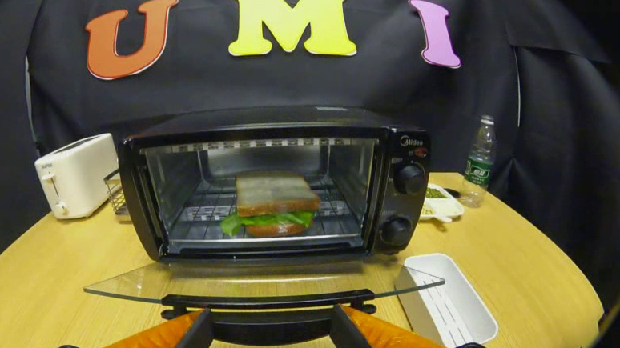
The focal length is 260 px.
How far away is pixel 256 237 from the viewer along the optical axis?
0.282m

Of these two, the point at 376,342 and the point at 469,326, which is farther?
the point at 469,326

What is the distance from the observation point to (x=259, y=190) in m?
0.316

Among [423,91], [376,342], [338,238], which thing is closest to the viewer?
[376,342]

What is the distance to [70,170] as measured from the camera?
1.058 feet

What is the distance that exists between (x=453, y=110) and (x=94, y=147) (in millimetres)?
973

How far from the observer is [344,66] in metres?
0.618

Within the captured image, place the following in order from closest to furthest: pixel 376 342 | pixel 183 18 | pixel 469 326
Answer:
pixel 376 342, pixel 469 326, pixel 183 18

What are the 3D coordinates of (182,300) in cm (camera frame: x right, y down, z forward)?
(-7.6, 8.6, 12.3)

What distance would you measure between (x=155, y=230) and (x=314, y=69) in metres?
0.556

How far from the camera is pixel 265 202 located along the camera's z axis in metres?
0.285

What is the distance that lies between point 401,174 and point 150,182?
268mm

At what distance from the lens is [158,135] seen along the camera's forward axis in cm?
21.1

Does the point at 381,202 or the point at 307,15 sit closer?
the point at 381,202

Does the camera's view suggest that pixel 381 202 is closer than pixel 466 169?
Yes

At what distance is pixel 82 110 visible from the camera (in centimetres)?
51.0

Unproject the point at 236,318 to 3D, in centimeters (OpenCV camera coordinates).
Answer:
(-4.0, 9.3, 11.9)

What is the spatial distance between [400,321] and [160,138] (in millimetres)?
319

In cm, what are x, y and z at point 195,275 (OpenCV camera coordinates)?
(-14.0, 14.2, 27.1)

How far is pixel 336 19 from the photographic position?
582mm

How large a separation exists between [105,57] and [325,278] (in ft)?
2.713

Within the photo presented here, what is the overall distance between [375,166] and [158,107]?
0.578m

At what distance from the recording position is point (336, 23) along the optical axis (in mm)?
585
